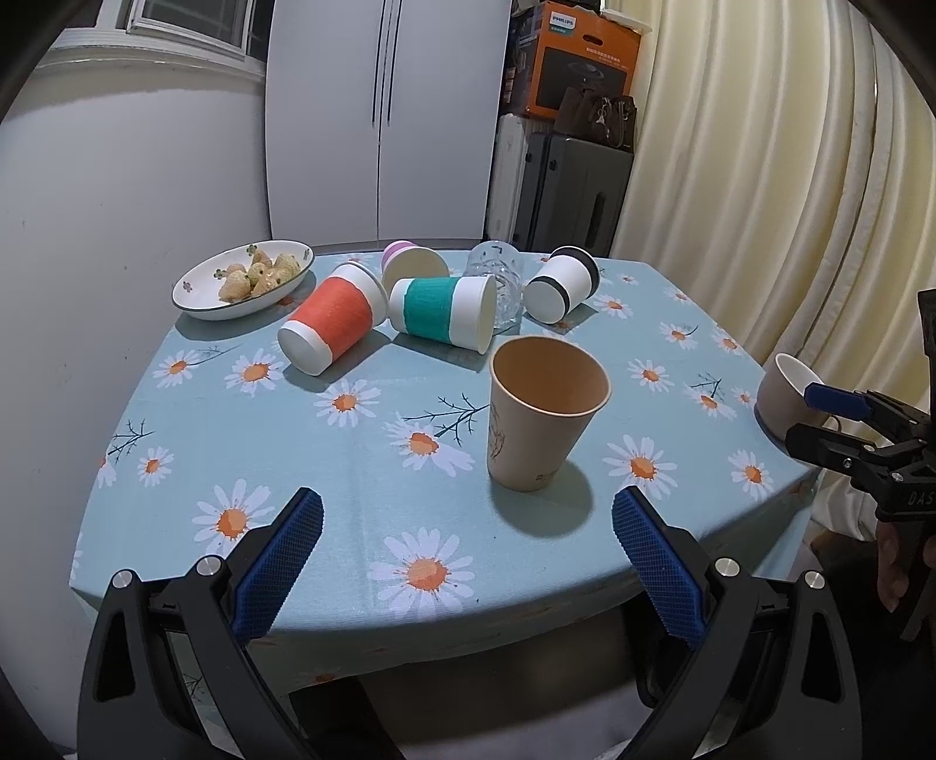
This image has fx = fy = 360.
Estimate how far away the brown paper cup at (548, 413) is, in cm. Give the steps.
Real span ~ 9.7 cm
Opposite edges: (547, 485), (551, 338)
Span in pixels = sqrt((551 - 547)**2 + (485 - 338)**2) = 147 px
Depth = focal length * real span / span in pixels = 360 * 9.7 / 147 = 23.8 cm
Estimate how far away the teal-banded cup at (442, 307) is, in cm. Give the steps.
Real span ~ 6.0 cm
Opposite edges: (442, 277), (442, 342)
Span in pixels = 342 - 277 = 65 px
Depth = focal length * real span / span in pixels = 360 * 6.0 / 65 = 33.2 cm
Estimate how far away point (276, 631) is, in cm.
15.0
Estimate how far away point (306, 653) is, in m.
0.16
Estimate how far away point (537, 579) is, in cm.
19.5
